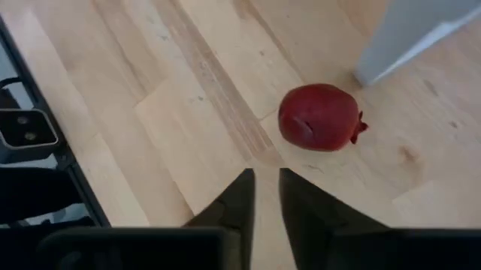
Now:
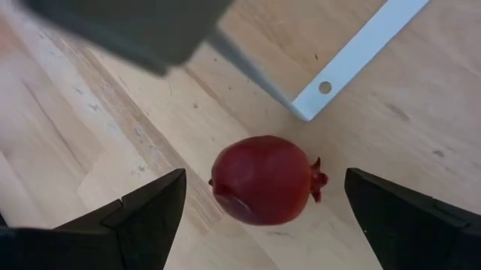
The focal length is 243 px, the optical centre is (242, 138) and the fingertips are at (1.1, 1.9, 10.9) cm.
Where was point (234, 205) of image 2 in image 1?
[300, 129]
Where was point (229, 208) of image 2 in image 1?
[293, 132]
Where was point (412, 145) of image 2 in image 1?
[434, 115]
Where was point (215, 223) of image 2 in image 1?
[259, 152]
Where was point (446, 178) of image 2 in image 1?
[453, 144]
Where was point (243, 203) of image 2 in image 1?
[309, 129]
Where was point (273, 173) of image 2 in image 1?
[334, 112]
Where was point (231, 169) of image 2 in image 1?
[302, 103]
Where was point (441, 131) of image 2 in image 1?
[460, 109]
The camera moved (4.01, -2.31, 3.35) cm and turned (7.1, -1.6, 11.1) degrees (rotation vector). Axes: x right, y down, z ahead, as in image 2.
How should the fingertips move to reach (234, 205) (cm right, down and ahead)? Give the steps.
In image 1: (300, 129)
Lens distortion: small
With the camera's turn undone = (300, 129) rotated by (-7.1, 1.6, -11.1) degrees = (307, 147)
Shift in x = 307 - 234 = 73 px
Pixels from centre = 307 - 242 = 65 px
Depth = (focal length * move right - pixels from centre * move ahead) / shift = (243 * 4.01 - 65 * 3.35) / 73 = (974.43 - 217.75) / 73 = 756.68 / 73 = 10.4 cm
Right of the camera = (x - centre x) * depth / focal length = (234 - 242) * 10.4 / 243 = -0.3 cm
Down from the camera = (y - centre y) * depth / focal length = (205 - 138) * 10.4 / 243 = 2.9 cm
Offset = (right, down, depth) - fingertips = (-0.3, 2.9, 10.4) - (1.1, 1.9, 10.9) = (-1.4, 1.0, -0.5) cm
Would closing now pinch that exact spot? yes
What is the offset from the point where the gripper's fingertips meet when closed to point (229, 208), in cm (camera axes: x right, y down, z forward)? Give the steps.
In image 1: (293, 132)
Lens distortion: small
With the camera's turn undone = (293, 132) rotated by (-7.1, 1.6, -11.1) degrees = (301, 152)
Shift in x = 301 - 229 = 72 px
Pixels from centre = 301 - 242 = 59 px
Depth = (focal length * move right - pixels from centre * move ahead) / shift = (243 * 4.01 - 59 * 3.35) / 72 = (974.43 - 197.65) / 72 = 776.78 / 72 = 10.8 cm
Right of the camera = (x - centre x) * depth / focal length = (229 - 242) * 10.8 / 243 = -0.6 cm
Down from the camera = (y - centre y) * depth / focal length = (208 - 138) * 10.8 / 243 = 3.1 cm
Offset = (right, down, depth) - fingertips = (-0.6, 3.1, 10.8) - (1.1, 1.9, 10.9) = (-1.7, 1.2, -0.1) cm
Would closing now pinch that exact spot? maybe
